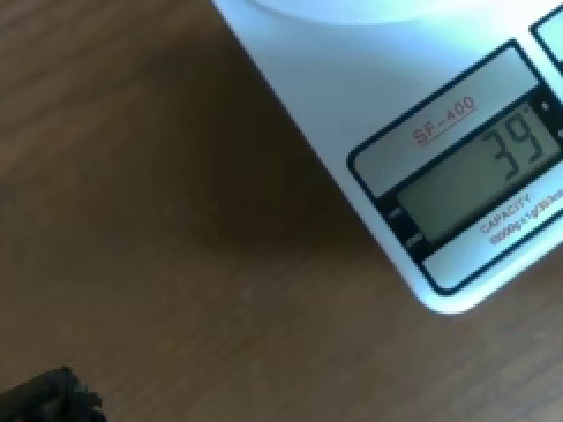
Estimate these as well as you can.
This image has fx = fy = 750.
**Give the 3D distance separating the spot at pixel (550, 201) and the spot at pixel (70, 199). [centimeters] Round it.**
17

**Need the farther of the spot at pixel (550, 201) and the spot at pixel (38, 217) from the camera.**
spot at pixel (38, 217)

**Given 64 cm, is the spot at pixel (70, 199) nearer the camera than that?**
Yes.

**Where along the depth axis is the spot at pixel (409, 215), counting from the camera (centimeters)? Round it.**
23

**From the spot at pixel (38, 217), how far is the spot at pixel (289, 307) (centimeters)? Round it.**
10

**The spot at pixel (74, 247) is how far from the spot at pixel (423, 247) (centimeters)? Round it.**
12

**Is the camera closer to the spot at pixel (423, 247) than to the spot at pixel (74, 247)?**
Yes.

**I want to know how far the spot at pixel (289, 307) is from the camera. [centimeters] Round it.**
26

